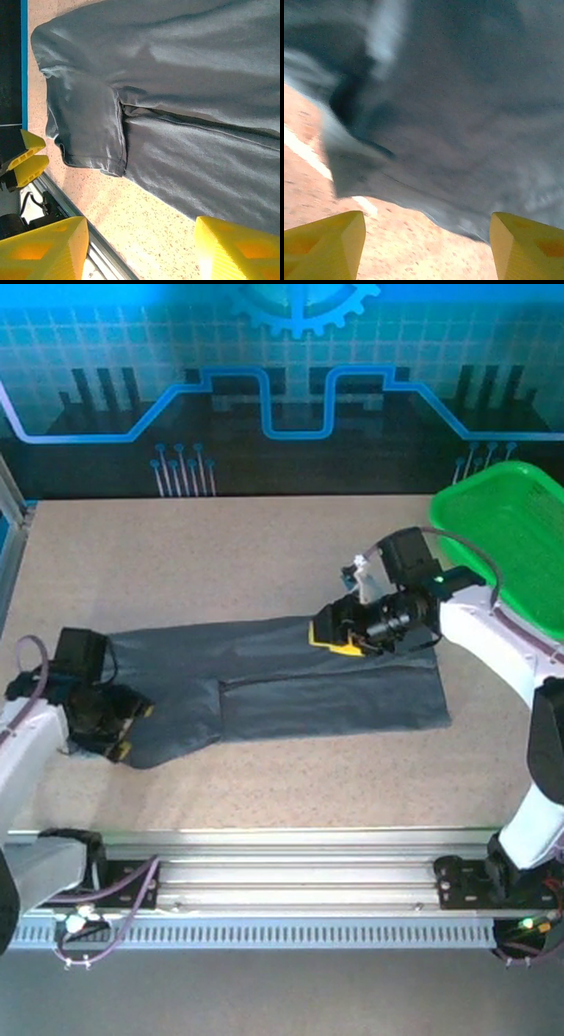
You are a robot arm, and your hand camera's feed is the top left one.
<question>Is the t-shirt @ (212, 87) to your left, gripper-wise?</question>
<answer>Nope.</answer>
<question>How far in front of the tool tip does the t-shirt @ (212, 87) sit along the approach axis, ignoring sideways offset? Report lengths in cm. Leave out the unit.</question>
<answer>15.1</answer>
